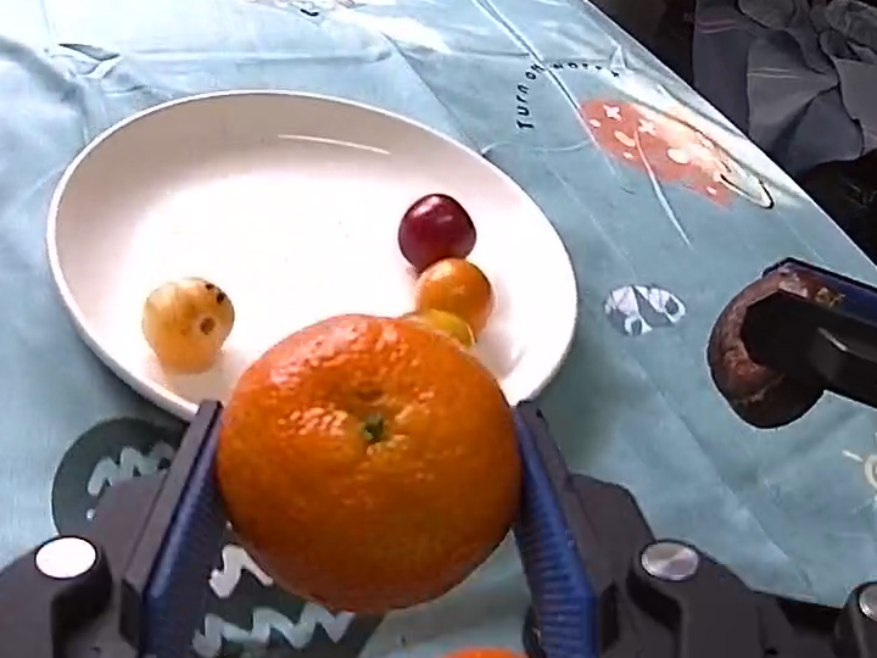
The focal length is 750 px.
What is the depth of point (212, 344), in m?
0.30
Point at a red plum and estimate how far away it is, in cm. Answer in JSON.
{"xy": [436, 228], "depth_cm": 37.3}
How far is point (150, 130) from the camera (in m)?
0.40
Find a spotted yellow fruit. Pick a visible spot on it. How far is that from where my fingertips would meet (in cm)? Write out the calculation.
Where the fingertips would meet: at (363, 420), depth ≈ 13.1 cm
Spotted yellow fruit: at (186, 323), depth ≈ 29.0 cm
Ahead = object depth - fingertip depth = 29.0 - 13.1 = 15.9 cm
Right of the fingertips ≈ -7.1 cm
Down from the fingertips ≈ 0.4 cm
Total distance = √(ahead² + right² + down²) = √(15.9² + (-7.1)² + 0.4²) = 17.4 cm
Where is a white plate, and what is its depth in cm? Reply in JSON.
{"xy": [245, 173], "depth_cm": 41.8}
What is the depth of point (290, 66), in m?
0.51
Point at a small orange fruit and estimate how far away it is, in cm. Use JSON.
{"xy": [454, 295], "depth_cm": 33.6}
